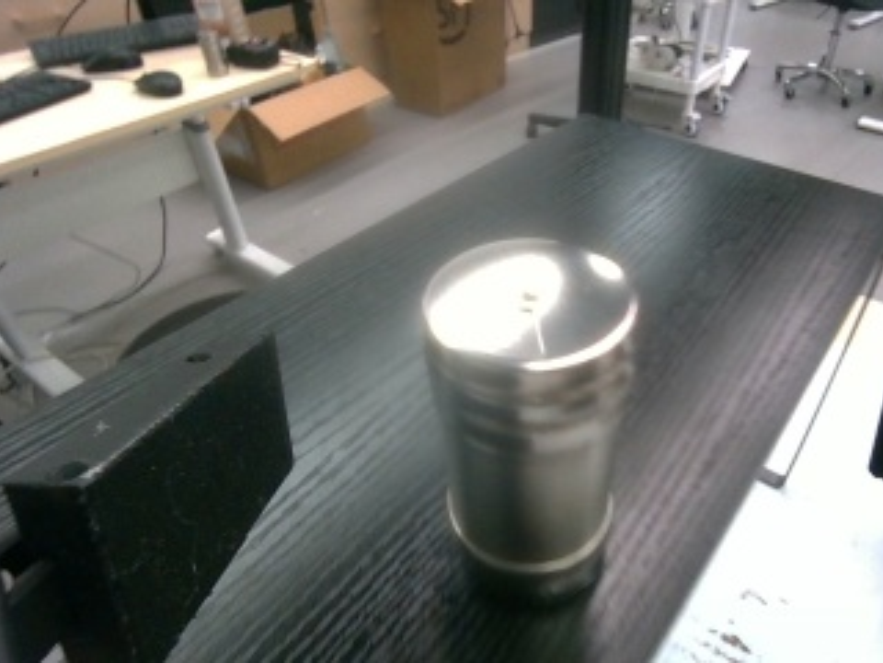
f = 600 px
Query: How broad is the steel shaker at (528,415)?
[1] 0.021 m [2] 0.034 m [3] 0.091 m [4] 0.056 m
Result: 2
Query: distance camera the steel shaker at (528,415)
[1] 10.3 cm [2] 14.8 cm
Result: 1
